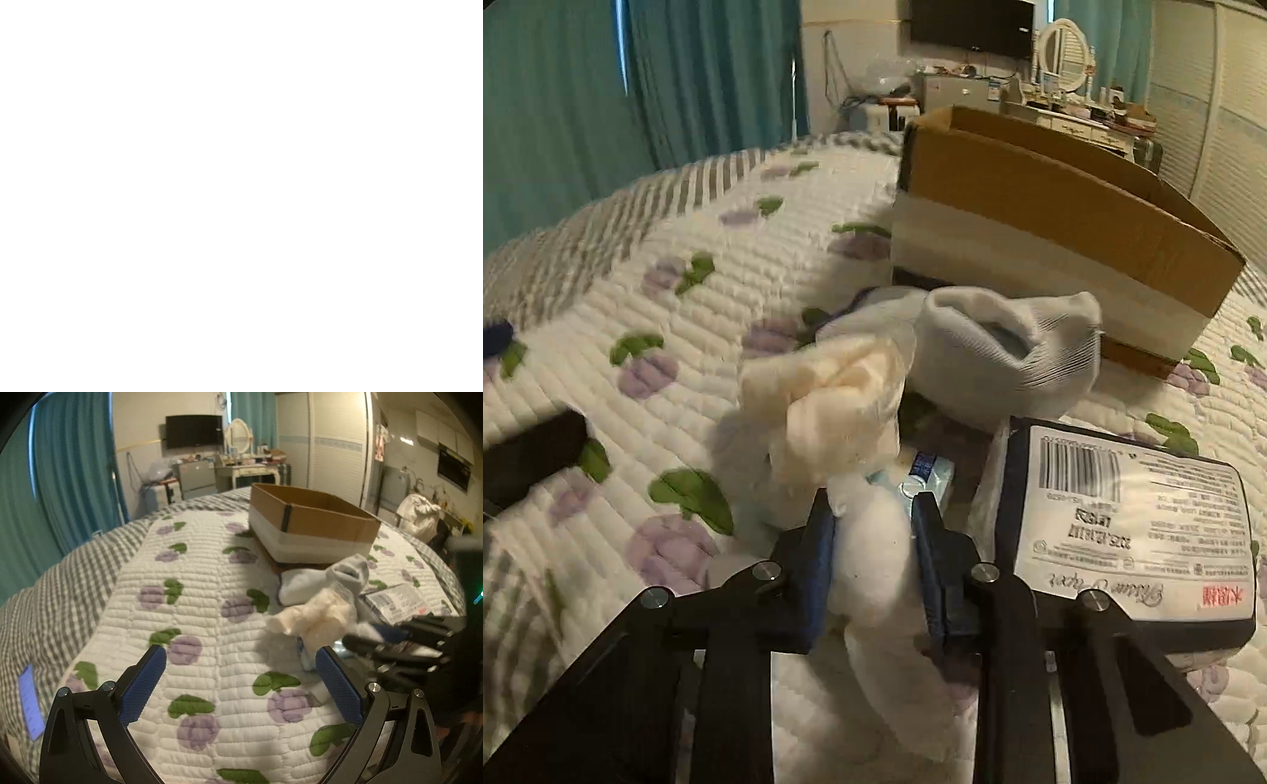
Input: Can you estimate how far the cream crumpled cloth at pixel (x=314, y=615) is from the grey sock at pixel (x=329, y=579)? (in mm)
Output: 59
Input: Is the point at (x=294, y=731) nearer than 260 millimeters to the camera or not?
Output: yes
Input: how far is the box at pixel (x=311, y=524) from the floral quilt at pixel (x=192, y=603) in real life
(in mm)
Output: 199
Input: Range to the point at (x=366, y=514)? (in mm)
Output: 289
